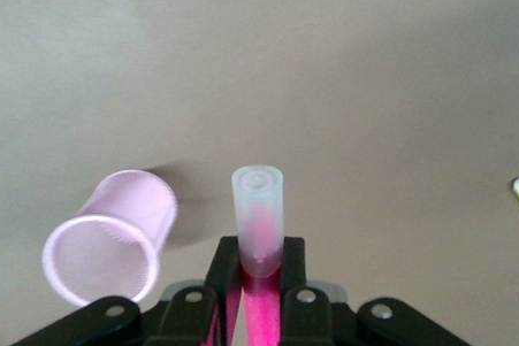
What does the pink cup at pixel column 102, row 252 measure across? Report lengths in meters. I'd estimate 0.085 m.
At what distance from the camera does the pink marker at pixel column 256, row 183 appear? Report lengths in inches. Depth: 5.7 in.
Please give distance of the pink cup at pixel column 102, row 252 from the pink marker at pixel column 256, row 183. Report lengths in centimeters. About 35.1 cm apart.
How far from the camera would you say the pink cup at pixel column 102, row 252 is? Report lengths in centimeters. 43.0 cm or so.
